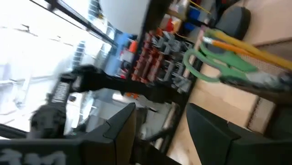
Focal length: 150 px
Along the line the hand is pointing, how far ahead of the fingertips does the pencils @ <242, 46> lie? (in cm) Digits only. 9.1
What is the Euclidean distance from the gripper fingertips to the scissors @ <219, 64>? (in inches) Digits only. 5.9
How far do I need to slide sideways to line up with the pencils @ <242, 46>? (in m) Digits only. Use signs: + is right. +0.107
